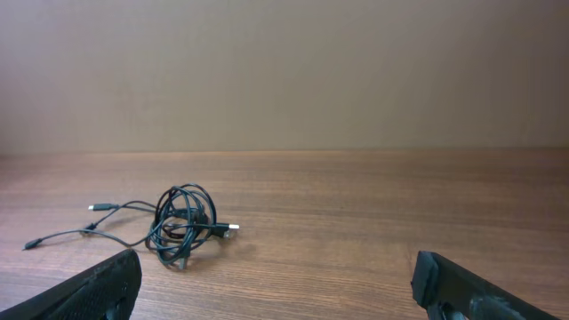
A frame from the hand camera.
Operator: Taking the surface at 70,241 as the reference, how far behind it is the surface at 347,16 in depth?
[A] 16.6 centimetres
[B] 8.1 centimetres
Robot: [B]
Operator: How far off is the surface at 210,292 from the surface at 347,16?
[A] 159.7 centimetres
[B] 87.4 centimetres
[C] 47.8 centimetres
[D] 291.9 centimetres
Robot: [C]
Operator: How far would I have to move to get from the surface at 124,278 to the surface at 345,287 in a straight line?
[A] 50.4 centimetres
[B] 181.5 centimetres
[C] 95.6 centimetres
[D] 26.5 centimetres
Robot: [D]
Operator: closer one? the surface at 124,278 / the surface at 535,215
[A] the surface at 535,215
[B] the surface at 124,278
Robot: [B]
